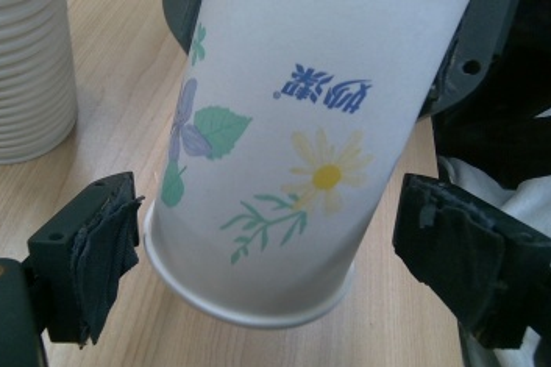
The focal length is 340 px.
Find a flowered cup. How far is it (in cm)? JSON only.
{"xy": [311, 72], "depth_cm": 6.2}
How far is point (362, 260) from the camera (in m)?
0.212
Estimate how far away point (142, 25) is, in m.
0.245
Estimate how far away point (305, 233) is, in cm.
7.7
